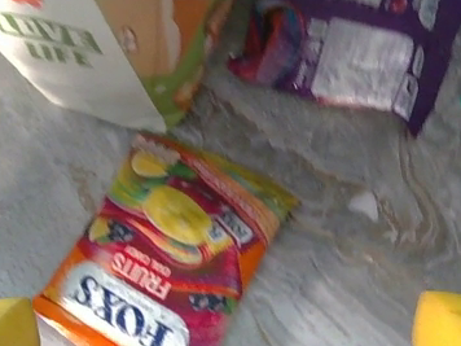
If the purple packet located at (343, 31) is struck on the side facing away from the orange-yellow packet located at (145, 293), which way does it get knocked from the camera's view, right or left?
Left.

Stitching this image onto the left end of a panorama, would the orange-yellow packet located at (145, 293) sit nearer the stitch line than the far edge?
No.

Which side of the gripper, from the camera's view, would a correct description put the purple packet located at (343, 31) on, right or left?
Right.

